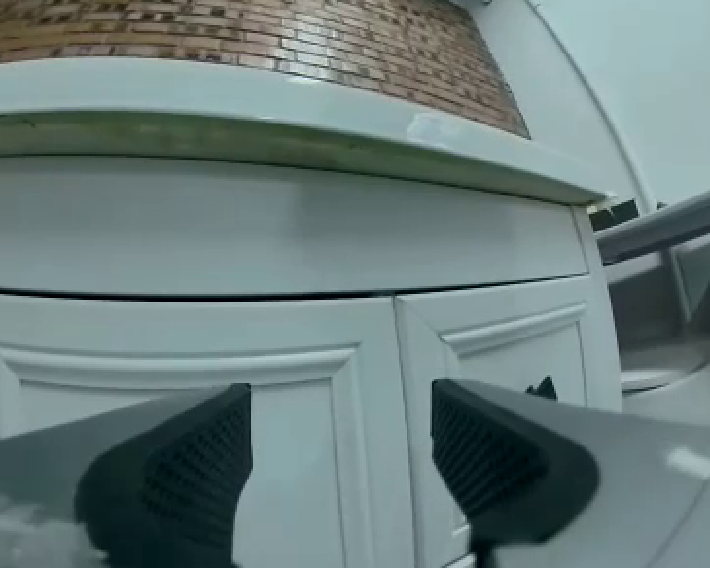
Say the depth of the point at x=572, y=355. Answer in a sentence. The camera is separated from the point at x=572, y=355 by 28.5 centimetres.
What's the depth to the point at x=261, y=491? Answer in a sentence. Measured from the camera, the point at x=261, y=491 is 15.6 centimetres away.
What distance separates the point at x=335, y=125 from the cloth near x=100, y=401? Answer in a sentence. I can't tell, because I don't see any cloth.
